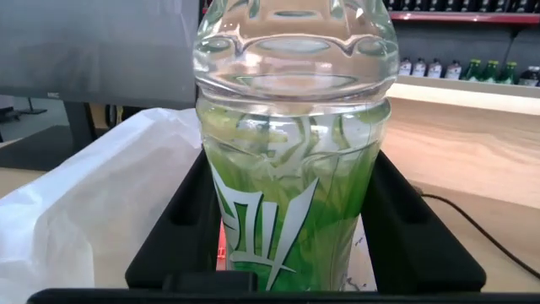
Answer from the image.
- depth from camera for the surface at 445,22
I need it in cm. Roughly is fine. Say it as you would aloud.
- one hundred forty-seven centimetres
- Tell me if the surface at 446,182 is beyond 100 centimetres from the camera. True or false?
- false
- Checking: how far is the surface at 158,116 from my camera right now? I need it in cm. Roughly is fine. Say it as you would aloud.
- twenty-one centimetres
